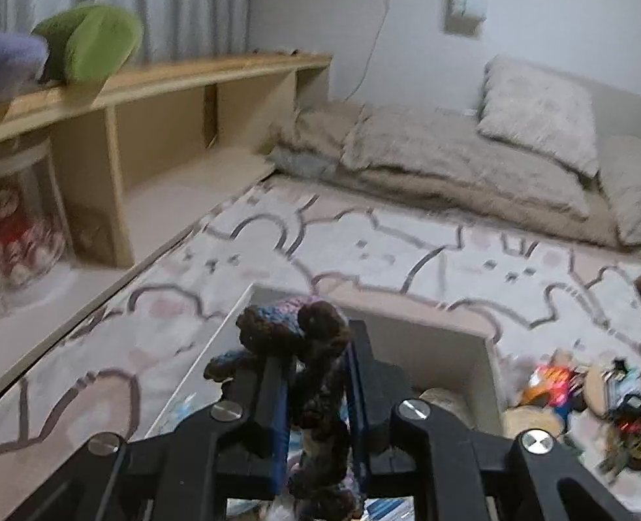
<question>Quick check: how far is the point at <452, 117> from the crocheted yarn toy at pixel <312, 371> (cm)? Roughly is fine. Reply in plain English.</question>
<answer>121cm</answer>
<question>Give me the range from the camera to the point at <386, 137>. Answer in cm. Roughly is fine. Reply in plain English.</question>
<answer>It's 96cm away.</answer>
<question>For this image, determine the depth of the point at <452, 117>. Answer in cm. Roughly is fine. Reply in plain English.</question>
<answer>Estimated at 113cm.</answer>
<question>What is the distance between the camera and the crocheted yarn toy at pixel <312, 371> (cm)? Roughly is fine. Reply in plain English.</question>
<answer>I'd say 9cm.</answer>
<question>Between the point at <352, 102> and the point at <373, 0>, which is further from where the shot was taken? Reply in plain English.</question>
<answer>Looks like the point at <352, 102>.</answer>
